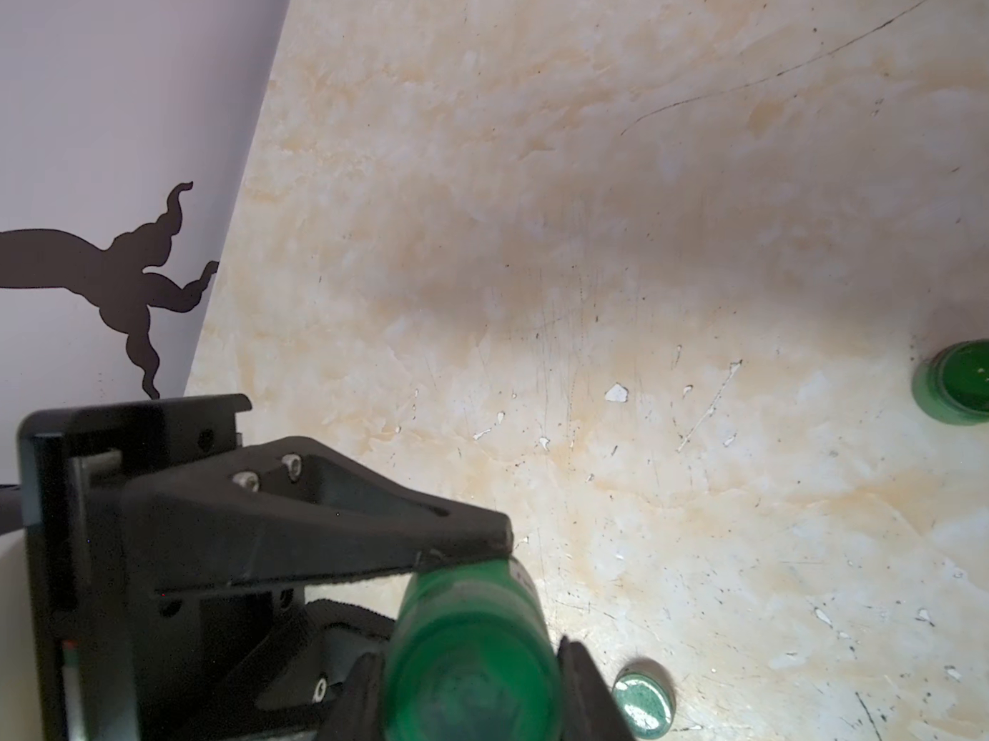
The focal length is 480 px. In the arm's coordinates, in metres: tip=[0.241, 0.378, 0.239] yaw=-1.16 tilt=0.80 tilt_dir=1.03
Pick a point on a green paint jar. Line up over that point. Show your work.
Green paint jar: pixel (473, 677)
Going straight down, the gripper lands at: (657, 549)
Error right in the picture ≈ 0.009 m, ignoring height (the point only appears left of the landing spot because of the viewpoint)
Error up in the picture ≈ 0.005 m, ignoring height (the point only appears below the landing spot because of the viewpoint)
Picture right, in the arm's axes = (cos(yaw), sin(yaw)) = (cos(-1.16), sin(-1.16)) = (0.399, -0.917)
Picture up, in the arm's axes = (-sin(yaw), cos(yaw)) = (0.917, 0.399)
Move = error right * picture right + error up * picture up = 0.009 * (0.399, -0.917) + 0.005 * (0.917, 0.399) = (0.008, -0.006) m
Target = tip + move = (0.241, 0.378) + (0.008, -0.006) = (0.249, 0.372) m
Length of the move = sqrt(0.008^2 + (-0.006)^2) = 0.010 m
Lined up before the move (within 0.02 m)? 0.010 < 0.02, so yes
